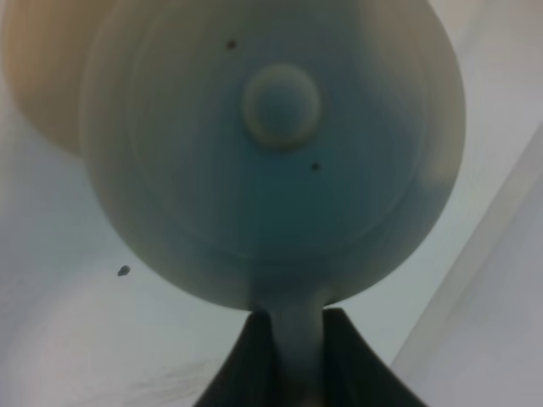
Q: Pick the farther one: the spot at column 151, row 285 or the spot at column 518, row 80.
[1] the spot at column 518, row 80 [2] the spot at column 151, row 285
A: 1
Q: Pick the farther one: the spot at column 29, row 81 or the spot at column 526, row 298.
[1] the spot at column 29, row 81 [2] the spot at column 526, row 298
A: 2
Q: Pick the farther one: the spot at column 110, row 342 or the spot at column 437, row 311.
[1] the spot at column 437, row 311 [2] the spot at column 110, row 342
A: 1
